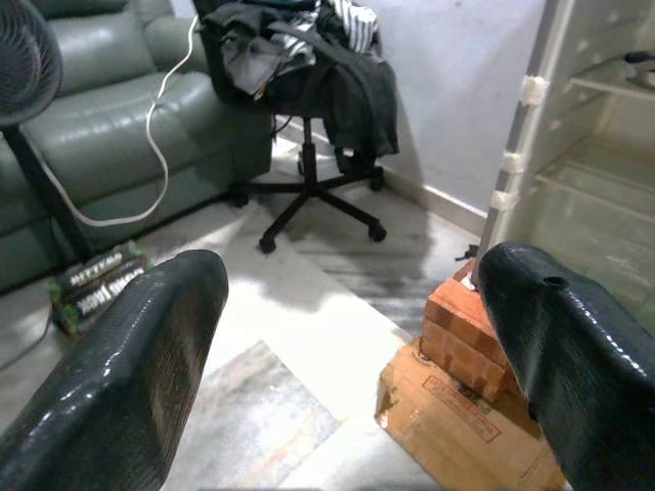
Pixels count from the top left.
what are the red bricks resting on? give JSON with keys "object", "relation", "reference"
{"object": "red bricks", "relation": "on", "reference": "cardboard box"}
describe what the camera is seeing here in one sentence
A room with a pale marble floor, a green sofa, a black office chair piled with clothes, and red bricks on a cardboard box beside a white shelved unit, seen between two black gripper fingers.
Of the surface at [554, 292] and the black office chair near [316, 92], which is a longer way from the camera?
The black office chair near [316, 92].
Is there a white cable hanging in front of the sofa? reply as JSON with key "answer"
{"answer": "yes"}
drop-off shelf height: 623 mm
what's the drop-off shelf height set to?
623 mm
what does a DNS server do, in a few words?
Translates domain names to IP addresses
